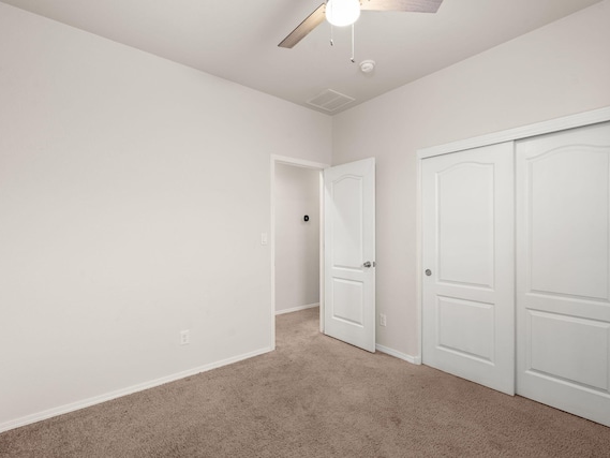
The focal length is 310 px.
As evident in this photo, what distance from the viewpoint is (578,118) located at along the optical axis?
6.87ft

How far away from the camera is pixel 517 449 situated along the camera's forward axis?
1830 millimetres

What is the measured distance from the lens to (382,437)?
6.45ft

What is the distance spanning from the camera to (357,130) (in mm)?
3651

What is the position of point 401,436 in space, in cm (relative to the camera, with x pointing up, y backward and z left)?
(-131, -197, -61)

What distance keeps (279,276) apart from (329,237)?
1.50 metres

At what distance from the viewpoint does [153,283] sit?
8.70 feet

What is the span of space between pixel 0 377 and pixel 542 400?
3.76m

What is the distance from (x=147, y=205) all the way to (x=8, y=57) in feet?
4.08

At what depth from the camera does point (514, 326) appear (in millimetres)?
2432

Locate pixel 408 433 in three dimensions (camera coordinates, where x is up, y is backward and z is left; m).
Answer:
(-1.31, -1.99, -0.66)

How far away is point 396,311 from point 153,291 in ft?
7.57

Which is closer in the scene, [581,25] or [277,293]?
[581,25]

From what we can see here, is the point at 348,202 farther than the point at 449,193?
Yes

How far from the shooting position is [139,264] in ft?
8.47

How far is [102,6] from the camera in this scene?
2096mm

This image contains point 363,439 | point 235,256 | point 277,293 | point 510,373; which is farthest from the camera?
point 277,293

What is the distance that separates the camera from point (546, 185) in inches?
89.3

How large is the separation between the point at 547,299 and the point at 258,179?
2705mm

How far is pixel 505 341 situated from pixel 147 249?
2995 mm

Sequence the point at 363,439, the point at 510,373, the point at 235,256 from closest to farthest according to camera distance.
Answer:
the point at 363,439 < the point at 510,373 < the point at 235,256

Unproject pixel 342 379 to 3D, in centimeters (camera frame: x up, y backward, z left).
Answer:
(-131, -273, -33)
